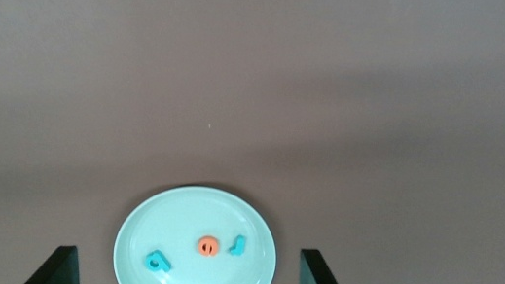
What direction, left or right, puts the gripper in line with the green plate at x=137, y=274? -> left
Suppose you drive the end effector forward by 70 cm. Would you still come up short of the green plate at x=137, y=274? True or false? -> false
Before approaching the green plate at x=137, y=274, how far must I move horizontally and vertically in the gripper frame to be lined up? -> 8.9 cm left / 17.6 cm down
